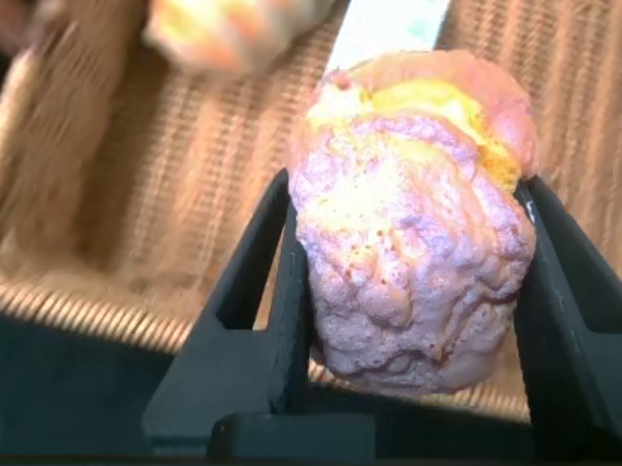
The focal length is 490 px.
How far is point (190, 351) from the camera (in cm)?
7.4
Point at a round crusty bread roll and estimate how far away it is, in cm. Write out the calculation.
Pixel: (418, 268)
Opposite edges: (298, 222), (529, 222)
Apparent size = 529 - 298 = 231 px
Real size ~ 4.3 cm
Distance = focal length * real size / apparent size = 490 * 4.3 / 231 = 9.1 cm
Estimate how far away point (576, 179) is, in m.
0.266
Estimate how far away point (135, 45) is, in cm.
23.9
